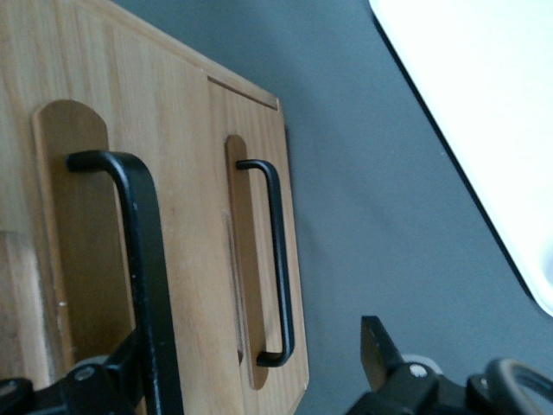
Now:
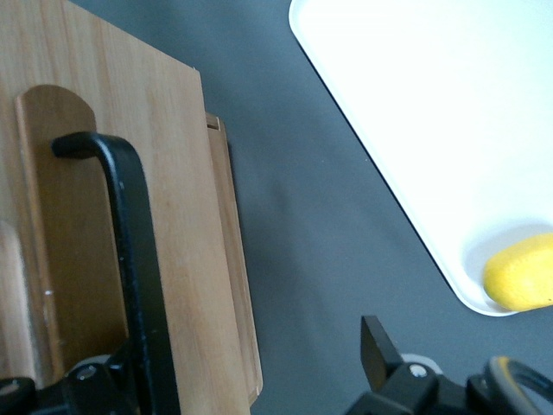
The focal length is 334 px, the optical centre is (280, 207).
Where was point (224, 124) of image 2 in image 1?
[282, 107]
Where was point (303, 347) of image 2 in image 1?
[355, 338]
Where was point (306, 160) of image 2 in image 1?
[371, 148]
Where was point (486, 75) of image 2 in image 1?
out of view
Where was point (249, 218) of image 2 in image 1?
[303, 205]
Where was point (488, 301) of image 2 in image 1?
out of view
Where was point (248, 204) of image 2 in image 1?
[303, 191]
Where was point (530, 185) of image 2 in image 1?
out of view
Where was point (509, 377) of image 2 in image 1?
on the gripper
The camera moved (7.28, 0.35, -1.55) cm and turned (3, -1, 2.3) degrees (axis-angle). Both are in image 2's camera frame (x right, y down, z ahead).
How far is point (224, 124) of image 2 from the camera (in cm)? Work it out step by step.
Match in image 1: (282, 107)
Lens distortion: small
Corrected for the turn = (282, 107) rotated by (-3, 1, -2.3) degrees = (284, 126)
Shift in x = 284 - 224 = 60 px
Pixels from centre = 284 - 280 = 4 px
Depth = (focal length × move right - pixels from centre × move ahead) / shift = (334 × 7.28 - 4 × (-1.55)) / 60 = (2431.52 - (-6.2)) / 60 = 2437.72 / 60 = 40.6 cm
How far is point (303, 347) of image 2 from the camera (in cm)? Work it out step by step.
Match in image 1: (355, 338)
Lens distortion: small
Corrected for the turn = (355, 338) rotated by (-3, 1, -2.3) degrees = (369, 356)
Shift in x = 369 - 303 = 66 px
Pixels from centre = 369 - 280 = 89 px
Depth = (focal length × move right - pixels from centre × move ahead) / shift = (334 × 7.28 - 89 × (-1.55)) / 66 = (2431.52 - (-137.95)) / 66 = 2569.47 / 66 = 38.9 cm
